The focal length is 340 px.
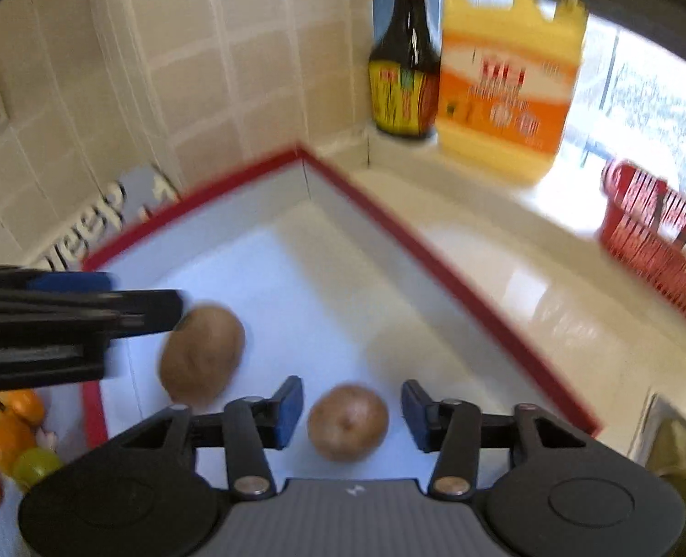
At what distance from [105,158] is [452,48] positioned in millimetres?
444

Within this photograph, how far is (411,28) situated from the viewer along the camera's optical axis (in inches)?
12.24

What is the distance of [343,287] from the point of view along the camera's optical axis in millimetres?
265

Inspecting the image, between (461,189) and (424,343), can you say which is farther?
(461,189)

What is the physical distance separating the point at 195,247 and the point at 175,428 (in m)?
0.243

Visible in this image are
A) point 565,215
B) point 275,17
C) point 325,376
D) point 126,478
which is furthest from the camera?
point 565,215

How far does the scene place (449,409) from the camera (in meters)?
0.090

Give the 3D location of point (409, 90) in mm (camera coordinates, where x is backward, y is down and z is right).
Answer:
(-346, -219, 74)

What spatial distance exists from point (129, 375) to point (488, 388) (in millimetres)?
265

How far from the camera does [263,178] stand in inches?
11.35

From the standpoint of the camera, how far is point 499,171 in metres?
0.352

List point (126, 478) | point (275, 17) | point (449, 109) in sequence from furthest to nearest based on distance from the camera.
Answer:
point (449, 109)
point (275, 17)
point (126, 478)

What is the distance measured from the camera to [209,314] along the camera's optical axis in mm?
187

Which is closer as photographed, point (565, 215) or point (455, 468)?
point (455, 468)

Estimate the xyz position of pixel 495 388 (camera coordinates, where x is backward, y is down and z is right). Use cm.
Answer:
(-19.4, 6.9, 9.7)

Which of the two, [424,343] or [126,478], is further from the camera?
[424,343]

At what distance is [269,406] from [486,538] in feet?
0.242

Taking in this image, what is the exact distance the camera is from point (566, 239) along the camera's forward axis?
0.298m

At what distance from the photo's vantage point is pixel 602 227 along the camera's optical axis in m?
0.267

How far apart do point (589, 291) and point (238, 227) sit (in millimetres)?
350

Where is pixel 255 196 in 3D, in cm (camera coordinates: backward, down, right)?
(-29.4, -7.5, -7.9)

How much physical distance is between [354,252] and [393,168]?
188mm

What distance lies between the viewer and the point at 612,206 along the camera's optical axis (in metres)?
0.240
